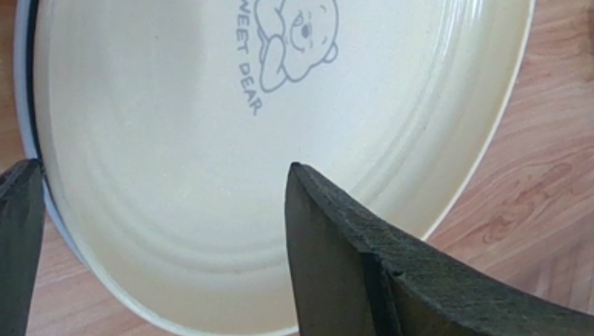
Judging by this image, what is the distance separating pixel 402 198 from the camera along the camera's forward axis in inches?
10.83

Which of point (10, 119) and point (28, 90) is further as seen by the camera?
point (10, 119)

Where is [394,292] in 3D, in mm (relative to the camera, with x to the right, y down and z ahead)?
(11, 14, 84)

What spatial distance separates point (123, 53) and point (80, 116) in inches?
0.84

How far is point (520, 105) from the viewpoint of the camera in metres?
0.362

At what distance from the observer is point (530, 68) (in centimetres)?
35.6

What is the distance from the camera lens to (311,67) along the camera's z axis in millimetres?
230

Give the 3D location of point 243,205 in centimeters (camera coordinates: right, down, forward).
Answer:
(-1.9, 1.3, 23.0)

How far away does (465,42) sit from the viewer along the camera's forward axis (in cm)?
27.0

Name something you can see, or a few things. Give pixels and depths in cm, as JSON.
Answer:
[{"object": "cream plates", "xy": [288, 11], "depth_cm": 21.4}]

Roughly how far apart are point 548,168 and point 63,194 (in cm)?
31.9

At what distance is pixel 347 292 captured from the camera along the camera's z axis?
0.100 m

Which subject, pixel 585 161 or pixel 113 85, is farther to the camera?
pixel 585 161

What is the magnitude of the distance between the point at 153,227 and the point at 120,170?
0.076ft

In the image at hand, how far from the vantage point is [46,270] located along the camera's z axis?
0.202 meters

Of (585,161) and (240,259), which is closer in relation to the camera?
(240,259)

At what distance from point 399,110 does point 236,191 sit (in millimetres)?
82

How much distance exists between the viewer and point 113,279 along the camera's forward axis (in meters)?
0.172
